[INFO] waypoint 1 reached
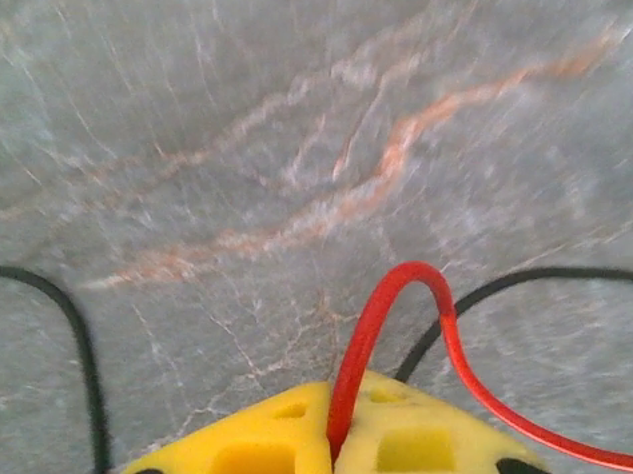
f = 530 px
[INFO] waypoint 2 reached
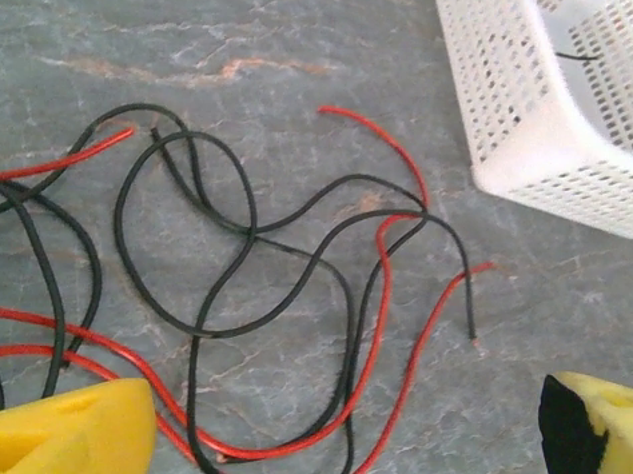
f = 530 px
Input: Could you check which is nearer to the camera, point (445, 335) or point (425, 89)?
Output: point (445, 335)
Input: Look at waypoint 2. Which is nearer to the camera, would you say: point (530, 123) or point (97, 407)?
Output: point (97, 407)
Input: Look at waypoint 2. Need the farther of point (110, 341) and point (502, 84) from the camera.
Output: point (502, 84)
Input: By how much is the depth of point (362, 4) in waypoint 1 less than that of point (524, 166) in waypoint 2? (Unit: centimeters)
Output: 16.6
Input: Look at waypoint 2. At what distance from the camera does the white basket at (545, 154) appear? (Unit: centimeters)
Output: 30.5
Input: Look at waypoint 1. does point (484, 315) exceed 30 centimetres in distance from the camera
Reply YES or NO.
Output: NO
